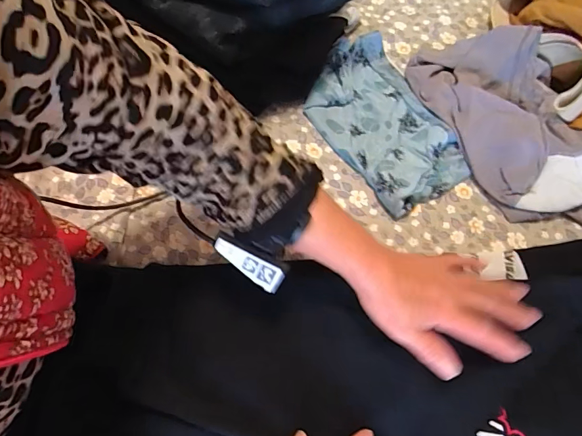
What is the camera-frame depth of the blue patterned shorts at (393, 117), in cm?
49.9
